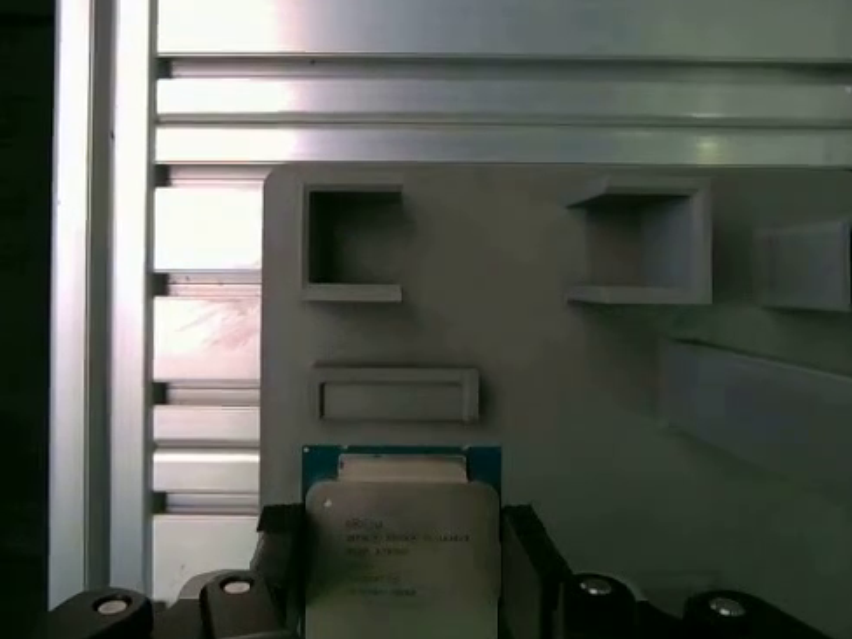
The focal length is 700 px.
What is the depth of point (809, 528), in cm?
24.5
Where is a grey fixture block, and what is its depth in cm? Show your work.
Location: (847, 264)
Endpoints: (838, 220), (838, 311)
Span in the image = 311 - 220 = 91 px
Actual span ≈ 2.7 cm
Depth = focal length × actual span / span in the image = 700 × 2.7 / 91 = 20.8 cm
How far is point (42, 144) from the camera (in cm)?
109.3
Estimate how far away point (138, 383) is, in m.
0.253
